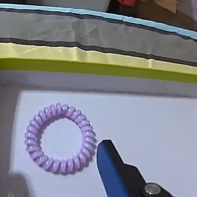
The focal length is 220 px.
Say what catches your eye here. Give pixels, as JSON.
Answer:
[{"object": "purple coil hair tie", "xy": [60, 139]}]

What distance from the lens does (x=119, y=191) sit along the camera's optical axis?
0.288 feet

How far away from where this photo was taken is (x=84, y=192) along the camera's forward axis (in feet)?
0.490

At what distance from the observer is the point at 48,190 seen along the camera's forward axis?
14.1 centimetres

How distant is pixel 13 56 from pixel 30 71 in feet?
0.141

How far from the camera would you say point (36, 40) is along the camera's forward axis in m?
0.213

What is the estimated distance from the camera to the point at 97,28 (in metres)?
0.253

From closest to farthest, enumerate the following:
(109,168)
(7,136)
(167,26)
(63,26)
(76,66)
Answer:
1. (109,168)
2. (7,136)
3. (76,66)
4. (63,26)
5. (167,26)

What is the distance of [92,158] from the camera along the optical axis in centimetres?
16.5

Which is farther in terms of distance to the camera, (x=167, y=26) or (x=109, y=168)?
(x=167, y=26)

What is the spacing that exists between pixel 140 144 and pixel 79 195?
68 mm

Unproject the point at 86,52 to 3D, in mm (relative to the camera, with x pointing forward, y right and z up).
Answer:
(226, -11, 47)

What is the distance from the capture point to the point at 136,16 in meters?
1.147

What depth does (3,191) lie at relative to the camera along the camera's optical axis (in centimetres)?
12.9

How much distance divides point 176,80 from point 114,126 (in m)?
0.080

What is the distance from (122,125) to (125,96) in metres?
0.031

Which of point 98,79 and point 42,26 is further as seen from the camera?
point 42,26

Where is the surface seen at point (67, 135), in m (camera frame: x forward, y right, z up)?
(0.168, -0.023, -0.028)
